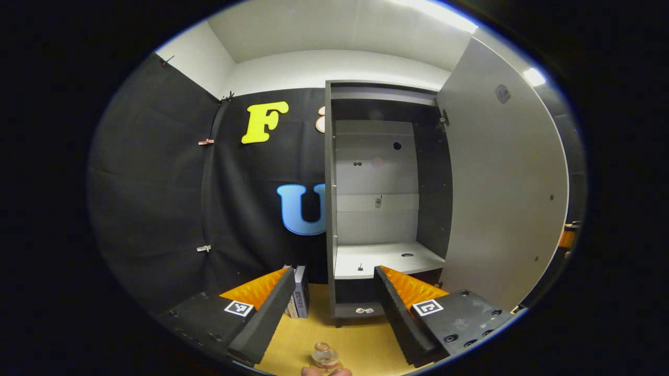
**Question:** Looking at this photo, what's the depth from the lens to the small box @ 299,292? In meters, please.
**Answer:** I'd estimate 0.482 meters.

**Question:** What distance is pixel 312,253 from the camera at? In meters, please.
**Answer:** Roughly 0.849 meters.

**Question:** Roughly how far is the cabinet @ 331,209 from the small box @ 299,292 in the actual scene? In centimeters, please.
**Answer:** Roughly 39.2 centimeters in a straight line.

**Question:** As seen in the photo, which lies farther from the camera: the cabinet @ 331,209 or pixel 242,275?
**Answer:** Pixel 242,275 is farther.

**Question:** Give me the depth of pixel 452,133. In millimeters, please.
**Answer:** About 365 millimeters.

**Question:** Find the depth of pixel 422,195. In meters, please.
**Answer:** 0.624 meters or so.

